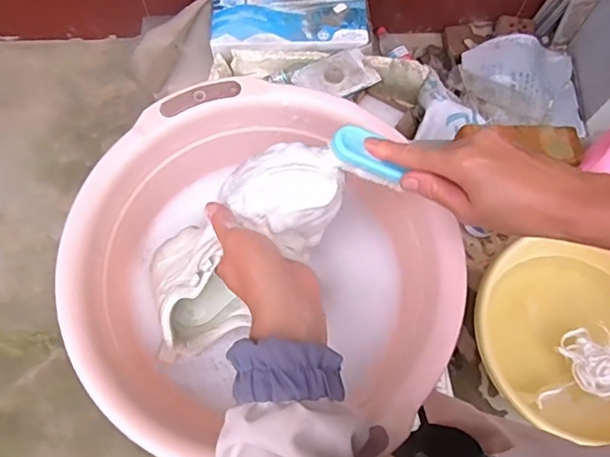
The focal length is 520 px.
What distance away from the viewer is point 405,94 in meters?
1.424

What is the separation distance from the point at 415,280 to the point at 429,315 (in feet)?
0.185

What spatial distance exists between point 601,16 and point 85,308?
1577mm

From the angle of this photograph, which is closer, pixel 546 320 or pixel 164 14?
pixel 546 320

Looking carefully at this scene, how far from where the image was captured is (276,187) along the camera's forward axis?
1.485 ft

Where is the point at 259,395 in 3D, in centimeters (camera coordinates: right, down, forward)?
(-3.2, 11.6, 36.6)

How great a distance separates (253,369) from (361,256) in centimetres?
24.9

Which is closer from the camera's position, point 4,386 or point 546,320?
point 546,320

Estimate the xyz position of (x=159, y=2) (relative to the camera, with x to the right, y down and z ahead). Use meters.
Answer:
(-0.434, -0.673, 1.549)

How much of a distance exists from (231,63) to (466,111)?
0.620m

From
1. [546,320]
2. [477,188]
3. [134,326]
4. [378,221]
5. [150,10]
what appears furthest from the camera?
[150,10]

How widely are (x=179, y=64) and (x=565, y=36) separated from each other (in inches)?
46.69

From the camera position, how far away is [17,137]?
158.9cm

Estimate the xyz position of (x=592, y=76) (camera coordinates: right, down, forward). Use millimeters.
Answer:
(819, -435, 1515)

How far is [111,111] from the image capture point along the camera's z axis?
1651 millimetres

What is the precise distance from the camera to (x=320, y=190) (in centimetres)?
45.2

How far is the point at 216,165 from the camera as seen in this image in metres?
0.599

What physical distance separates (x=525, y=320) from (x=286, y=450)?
2.430 feet

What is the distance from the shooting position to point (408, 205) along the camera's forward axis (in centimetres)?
53.9

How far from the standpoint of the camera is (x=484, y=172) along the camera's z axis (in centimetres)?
38.2

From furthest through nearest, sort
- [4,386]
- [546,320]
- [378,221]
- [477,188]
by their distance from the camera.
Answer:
[4,386], [546,320], [378,221], [477,188]

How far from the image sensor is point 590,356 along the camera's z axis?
0.941m

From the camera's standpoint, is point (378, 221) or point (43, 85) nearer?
point (378, 221)
